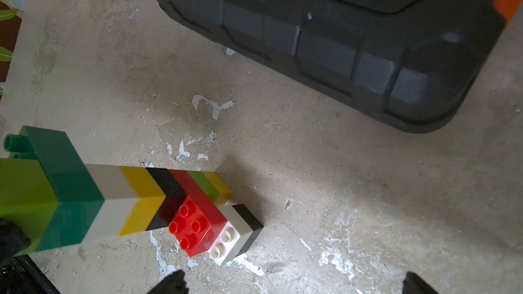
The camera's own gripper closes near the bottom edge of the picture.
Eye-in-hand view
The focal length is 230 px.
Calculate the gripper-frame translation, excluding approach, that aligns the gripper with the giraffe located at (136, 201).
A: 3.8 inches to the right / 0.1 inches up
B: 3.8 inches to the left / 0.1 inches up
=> B
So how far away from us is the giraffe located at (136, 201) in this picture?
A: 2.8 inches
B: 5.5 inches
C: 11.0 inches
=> B
